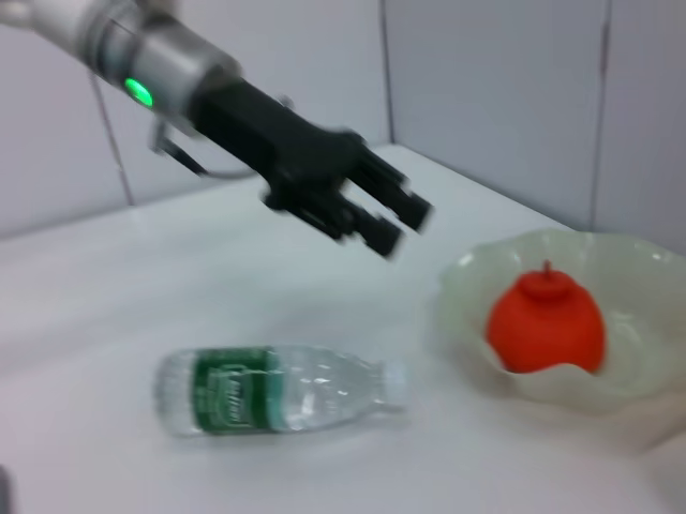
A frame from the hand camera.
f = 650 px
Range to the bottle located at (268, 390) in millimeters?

442

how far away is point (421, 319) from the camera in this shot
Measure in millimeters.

582

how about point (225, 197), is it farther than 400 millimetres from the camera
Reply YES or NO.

YES

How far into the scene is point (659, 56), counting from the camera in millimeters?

556

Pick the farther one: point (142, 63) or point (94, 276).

point (94, 276)

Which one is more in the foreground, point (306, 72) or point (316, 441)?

point (316, 441)

